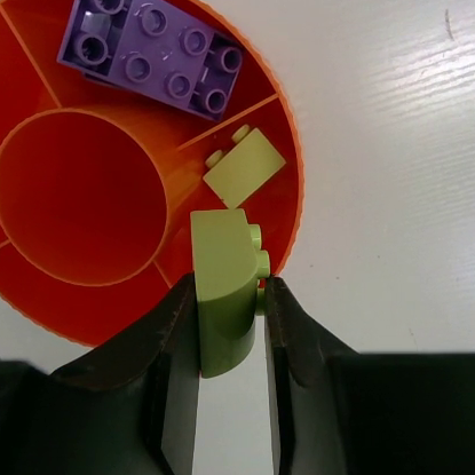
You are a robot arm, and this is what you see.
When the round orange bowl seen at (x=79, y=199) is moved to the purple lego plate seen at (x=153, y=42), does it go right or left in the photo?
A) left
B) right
B) right
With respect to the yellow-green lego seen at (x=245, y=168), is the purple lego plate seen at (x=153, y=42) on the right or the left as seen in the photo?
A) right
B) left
B) left
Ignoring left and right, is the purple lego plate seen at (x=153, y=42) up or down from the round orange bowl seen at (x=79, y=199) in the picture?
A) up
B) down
A) up
